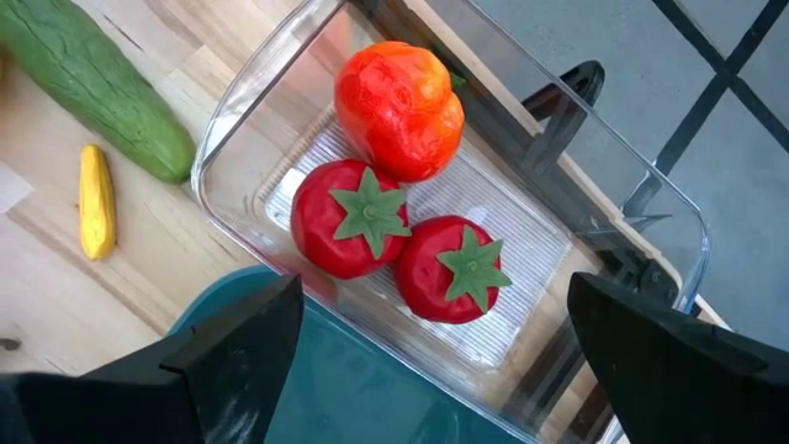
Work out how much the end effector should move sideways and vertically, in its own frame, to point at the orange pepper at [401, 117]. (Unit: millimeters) left: 10 millimeters, up: 34 millimeters
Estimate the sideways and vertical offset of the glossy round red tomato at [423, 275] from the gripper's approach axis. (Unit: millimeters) right: 2 millimeters, down: 49 millimeters
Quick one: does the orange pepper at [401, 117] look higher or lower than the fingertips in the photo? higher
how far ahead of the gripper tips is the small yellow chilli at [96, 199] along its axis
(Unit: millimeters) approx. 123 millimeters
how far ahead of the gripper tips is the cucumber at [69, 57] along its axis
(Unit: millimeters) approx. 130 millimeters
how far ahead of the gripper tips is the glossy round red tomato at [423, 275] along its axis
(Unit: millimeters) approx. 102 millimeters
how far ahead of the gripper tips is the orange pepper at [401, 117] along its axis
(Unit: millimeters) approx. 120 millimeters
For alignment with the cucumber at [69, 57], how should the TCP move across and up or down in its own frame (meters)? left: 0.183 meters, up: 0.064 meters
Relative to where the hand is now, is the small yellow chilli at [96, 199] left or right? left
